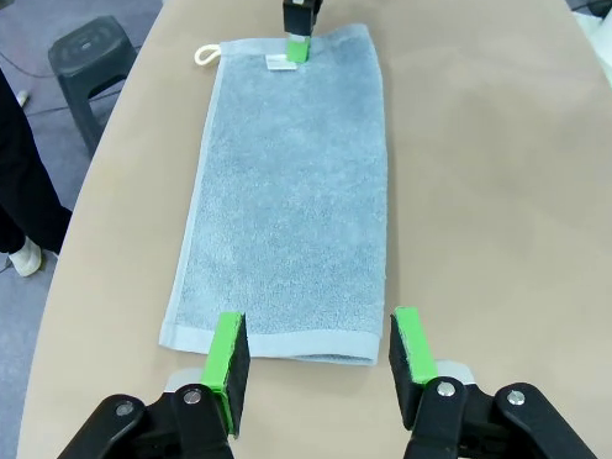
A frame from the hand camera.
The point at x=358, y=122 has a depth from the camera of forty-three centimetres.
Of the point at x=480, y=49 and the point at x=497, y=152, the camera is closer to the point at x=497, y=152.
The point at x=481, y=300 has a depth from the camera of thirty-four centimetres.
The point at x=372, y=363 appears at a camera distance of thirty-two centimetres.
